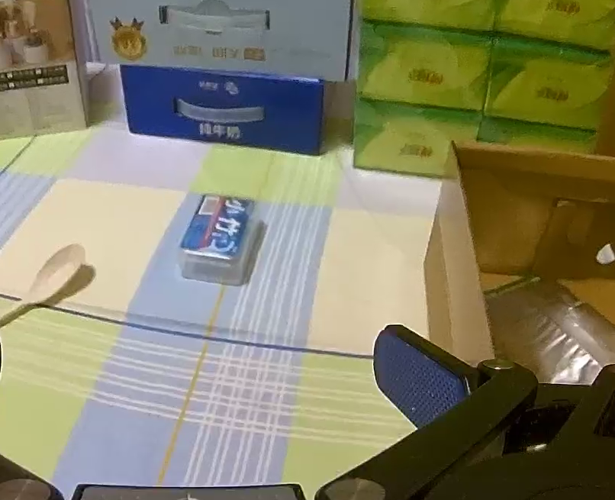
Prompt: what is distance of the surface at <116, 343> to the camera
No need to be exact.
Response: 42 cm

Prompt: Estimate the distance between the camera and the surface at <499, 13>. No need to be exact.
Response: 48 cm

Prompt: Which of the surface at <278, 458> and the surface at <307, 156> is the camera farther from?
Response: the surface at <307, 156>

Prompt: Depth estimate for the surface at <145, 271>, please. No need to be exact.
Response: 47 cm

Prompt: What's the distance to the surface at <162, 245> from the camera position? No need to be exact.
Response: 50 cm

Prompt: Work out how far the surface at <145, 271> is from the surface at <116, 343>. No need to be exact.
Response: 8 cm

